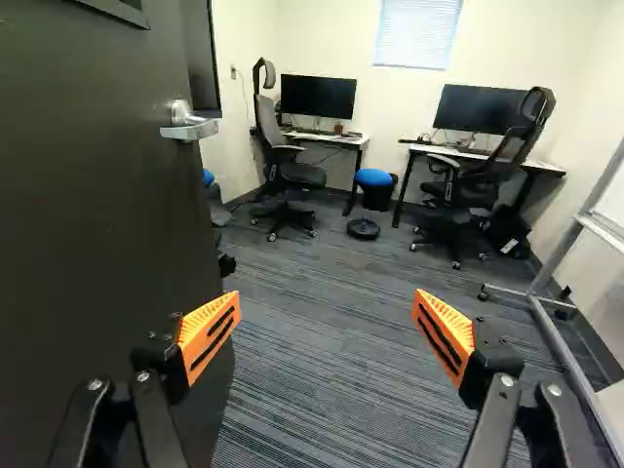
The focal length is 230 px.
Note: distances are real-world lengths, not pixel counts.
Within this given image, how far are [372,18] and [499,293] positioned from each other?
2.635 m

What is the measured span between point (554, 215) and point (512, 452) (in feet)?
6.006

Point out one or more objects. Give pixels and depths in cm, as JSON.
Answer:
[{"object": "door", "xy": [97, 215], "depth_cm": 32.4}]

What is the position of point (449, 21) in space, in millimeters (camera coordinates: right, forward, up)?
(1150, 2003, 1980)

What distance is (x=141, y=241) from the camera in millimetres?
421

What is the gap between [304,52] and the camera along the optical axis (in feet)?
7.984

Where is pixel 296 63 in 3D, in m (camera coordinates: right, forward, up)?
(-0.256, 2.510, 1.974)

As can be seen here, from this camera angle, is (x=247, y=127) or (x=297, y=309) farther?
(x=247, y=127)

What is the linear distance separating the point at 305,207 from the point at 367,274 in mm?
1297

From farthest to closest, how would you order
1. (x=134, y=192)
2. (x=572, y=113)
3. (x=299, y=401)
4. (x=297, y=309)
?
1. (x=572, y=113)
2. (x=297, y=309)
3. (x=299, y=401)
4. (x=134, y=192)

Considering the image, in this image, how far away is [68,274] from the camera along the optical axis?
0.945 feet

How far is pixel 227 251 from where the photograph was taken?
182.2cm

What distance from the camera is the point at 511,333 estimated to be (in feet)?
4.385

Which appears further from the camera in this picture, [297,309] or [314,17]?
[314,17]

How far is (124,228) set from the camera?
376 millimetres

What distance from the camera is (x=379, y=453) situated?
0.831m

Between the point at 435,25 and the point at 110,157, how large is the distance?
284.9cm

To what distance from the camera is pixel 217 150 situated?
7.040ft
